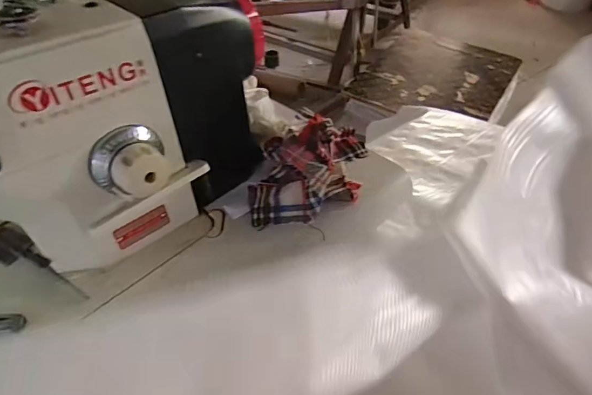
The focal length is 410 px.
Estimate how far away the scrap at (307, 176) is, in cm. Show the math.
Edge pixels: (248, 186), (361, 185)
True size ≈ 12.9 cm
Apparent size = sqrt((361 - 248)^2 + (186 - 185)^2) = 113 px
Distance from the camera = focal length * true size / apparent size = 410 * 12.9 / 113 = 46.8 cm
